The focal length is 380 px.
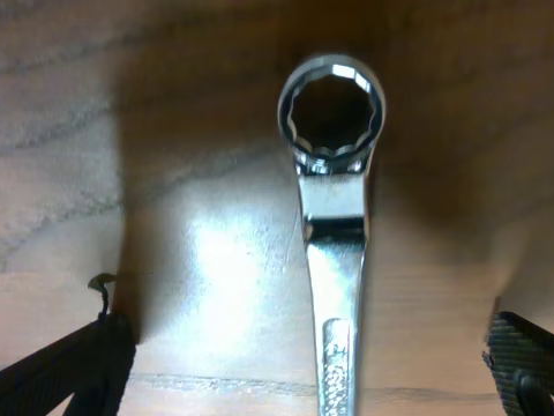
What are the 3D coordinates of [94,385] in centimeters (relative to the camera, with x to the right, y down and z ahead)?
(-4.1, 4.0, 8.7)

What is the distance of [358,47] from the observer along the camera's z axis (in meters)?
0.064

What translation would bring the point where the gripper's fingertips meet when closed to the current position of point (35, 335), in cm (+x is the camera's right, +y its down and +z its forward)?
(-7.1, -0.1, 0.8)

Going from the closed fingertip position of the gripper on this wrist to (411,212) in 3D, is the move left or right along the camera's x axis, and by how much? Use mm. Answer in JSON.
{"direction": "right", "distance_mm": 21}

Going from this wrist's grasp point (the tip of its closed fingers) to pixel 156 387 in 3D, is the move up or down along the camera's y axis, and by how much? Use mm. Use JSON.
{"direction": "down", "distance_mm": 18}

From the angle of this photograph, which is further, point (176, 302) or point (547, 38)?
point (176, 302)

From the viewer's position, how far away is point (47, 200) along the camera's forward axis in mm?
82

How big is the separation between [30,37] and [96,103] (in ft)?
0.045

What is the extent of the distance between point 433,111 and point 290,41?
0.096 feet

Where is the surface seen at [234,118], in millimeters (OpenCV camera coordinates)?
(-8, -17, 71)

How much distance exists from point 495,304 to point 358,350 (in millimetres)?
37

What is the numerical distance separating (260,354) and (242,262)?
31 mm

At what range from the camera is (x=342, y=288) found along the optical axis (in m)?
0.073

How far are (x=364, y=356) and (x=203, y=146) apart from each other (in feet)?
0.231

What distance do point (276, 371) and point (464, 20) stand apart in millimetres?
95

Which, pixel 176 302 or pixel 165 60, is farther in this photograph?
pixel 176 302

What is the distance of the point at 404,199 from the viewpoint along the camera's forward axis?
0.253ft

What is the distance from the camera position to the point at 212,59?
66 millimetres

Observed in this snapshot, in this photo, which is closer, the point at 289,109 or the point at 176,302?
the point at 289,109

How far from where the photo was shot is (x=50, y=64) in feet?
0.224

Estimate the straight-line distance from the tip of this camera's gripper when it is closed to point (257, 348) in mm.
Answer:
15

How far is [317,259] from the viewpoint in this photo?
71 mm

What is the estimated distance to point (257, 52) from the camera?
0.065 m

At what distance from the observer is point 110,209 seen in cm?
8.2

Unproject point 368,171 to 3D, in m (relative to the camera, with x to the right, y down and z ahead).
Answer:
(0.017, -0.007, 0.070)
